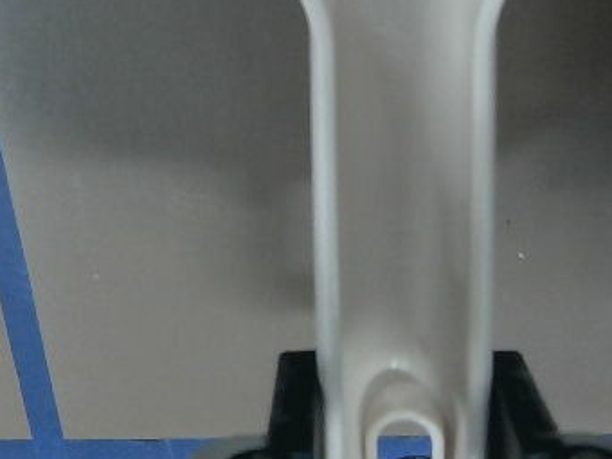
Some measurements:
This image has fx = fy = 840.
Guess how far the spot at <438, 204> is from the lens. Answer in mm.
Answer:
160 millimeters, roughly.
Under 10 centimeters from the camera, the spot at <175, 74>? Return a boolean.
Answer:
False
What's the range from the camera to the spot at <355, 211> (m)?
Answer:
That's 0.161 meters.
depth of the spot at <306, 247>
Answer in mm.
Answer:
Roughly 225 millimeters.
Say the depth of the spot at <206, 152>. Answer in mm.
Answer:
That's 216 millimeters.
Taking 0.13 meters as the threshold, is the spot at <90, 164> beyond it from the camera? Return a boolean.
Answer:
True
